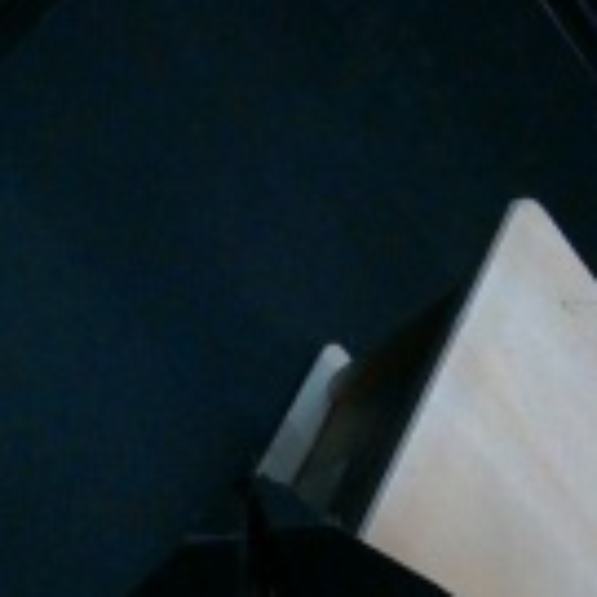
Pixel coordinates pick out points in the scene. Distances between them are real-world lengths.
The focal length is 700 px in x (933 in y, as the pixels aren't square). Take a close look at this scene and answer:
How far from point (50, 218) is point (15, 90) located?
3.4cm

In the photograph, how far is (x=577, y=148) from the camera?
360 mm

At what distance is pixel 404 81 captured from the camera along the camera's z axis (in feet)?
1.03

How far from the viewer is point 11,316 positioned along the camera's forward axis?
0.686 ft

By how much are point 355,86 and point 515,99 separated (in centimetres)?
9.1

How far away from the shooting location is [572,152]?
357 millimetres

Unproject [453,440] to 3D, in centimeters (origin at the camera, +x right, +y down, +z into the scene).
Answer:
(3.2, 2.2, 14.5)

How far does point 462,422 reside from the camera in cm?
14.8

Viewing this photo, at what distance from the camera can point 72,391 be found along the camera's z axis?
0.21 meters

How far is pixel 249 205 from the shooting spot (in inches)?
10.26

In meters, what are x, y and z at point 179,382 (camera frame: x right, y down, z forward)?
(-0.040, 0.021, 0.231)

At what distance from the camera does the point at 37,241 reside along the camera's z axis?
219 millimetres

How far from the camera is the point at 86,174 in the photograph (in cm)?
23.2

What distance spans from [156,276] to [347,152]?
0.306 ft

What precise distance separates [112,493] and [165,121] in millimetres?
102

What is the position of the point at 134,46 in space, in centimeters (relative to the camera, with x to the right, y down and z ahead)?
(-5.9, -6.7, 25.3)
